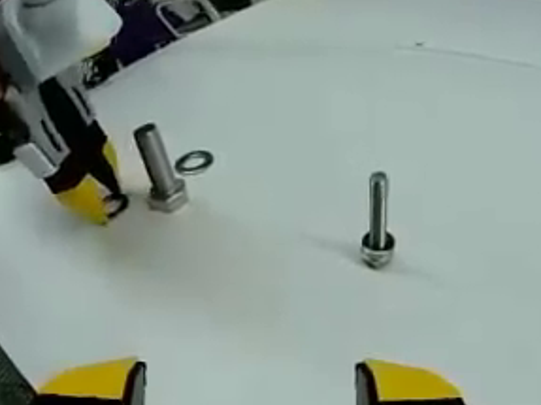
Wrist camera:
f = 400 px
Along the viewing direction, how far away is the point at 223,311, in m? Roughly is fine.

0.22

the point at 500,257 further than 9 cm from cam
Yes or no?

Yes

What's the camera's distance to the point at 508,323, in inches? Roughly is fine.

7

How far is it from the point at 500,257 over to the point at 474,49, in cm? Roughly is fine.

40

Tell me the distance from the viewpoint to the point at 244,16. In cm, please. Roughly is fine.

84

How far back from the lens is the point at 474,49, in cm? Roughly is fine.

49

